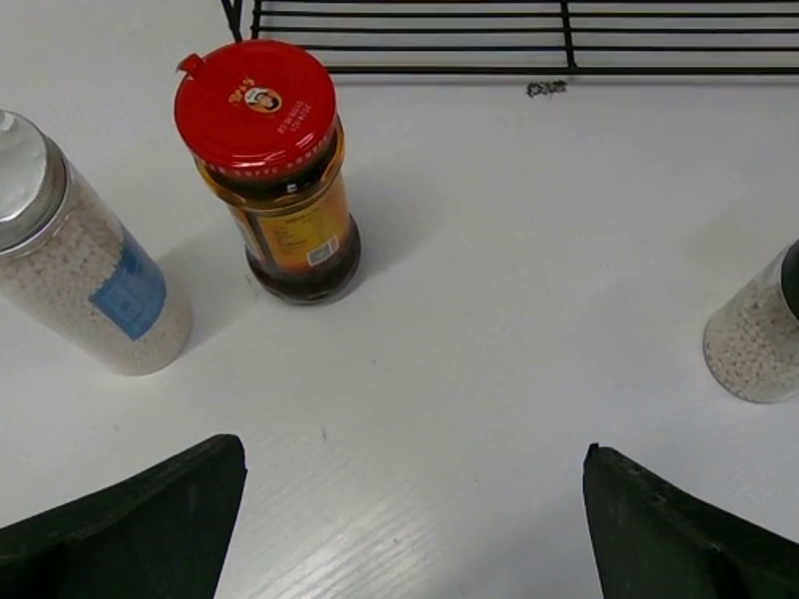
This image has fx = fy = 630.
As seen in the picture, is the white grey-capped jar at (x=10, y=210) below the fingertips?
No

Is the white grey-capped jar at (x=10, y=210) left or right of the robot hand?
Left

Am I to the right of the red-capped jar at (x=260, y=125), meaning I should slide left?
Yes

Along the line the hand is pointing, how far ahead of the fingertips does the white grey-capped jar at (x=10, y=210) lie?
104 mm

